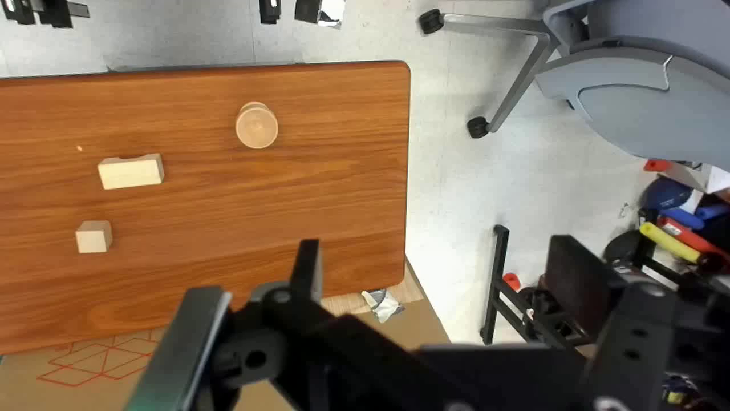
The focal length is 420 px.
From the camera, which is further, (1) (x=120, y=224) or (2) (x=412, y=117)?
(2) (x=412, y=117)

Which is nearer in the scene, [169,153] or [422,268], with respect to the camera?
[169,153]

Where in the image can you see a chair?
(621, 103)

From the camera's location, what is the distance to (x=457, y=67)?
1.309 meters

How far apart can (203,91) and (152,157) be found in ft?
0.314

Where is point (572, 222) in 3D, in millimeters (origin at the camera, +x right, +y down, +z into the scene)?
(843, 67, 1699)

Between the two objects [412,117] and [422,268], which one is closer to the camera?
[412,117]

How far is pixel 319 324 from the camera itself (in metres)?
0.102

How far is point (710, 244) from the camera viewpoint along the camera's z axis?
5.127 feet

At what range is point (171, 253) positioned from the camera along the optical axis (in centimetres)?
54.7

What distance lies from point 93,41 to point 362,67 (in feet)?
2.958

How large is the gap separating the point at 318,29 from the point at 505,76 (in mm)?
618

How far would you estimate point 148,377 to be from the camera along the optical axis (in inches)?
3.50

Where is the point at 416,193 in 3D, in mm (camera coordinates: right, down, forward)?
(179, -46, 1454)

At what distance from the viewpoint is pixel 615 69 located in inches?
31.96

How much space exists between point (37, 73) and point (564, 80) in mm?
1276

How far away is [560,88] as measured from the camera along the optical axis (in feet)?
3.206

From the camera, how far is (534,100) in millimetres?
1424
